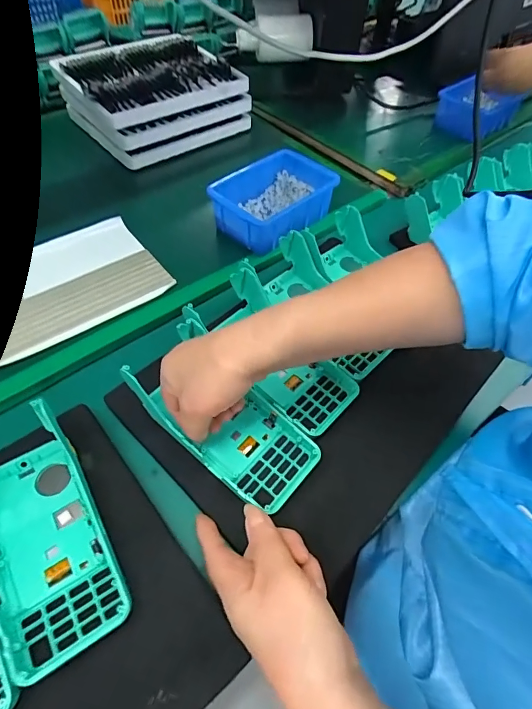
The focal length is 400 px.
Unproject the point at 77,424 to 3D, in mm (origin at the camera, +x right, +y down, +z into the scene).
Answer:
(-167, 62, 357)

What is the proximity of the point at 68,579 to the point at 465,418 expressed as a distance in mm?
369

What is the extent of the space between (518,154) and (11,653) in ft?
2.544

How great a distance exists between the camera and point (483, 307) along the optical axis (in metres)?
0.261

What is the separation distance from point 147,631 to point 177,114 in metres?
0.619

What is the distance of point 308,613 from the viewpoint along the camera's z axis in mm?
229

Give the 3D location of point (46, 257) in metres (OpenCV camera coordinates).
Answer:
(-0.256, -0.113, 0.470)

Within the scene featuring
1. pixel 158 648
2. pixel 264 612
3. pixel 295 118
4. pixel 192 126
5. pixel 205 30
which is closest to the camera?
pixel 264 612

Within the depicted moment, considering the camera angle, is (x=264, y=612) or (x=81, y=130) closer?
(x=264, y=612)

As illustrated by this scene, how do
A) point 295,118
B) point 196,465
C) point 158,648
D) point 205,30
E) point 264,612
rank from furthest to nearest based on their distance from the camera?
point 205,30
point 295,118
point 196,465
point 158,648
point 264,612

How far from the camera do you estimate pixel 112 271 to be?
46.9cm

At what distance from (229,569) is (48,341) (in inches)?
11.35

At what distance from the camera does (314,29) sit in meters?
0.677

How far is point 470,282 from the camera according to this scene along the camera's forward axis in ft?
0.835

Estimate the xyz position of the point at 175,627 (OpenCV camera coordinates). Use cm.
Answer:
(-6.0, 18.1, 26.6)

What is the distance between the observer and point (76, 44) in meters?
0.707

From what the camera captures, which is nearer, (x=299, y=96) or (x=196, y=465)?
(x=196, y=465)

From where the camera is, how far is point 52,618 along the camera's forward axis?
27.2 centimetres

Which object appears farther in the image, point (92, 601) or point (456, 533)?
point (92, 601)

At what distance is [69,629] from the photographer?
0.268 m

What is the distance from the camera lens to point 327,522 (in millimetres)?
330

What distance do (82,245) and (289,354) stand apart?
1.101 ft

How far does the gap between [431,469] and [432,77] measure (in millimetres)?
727
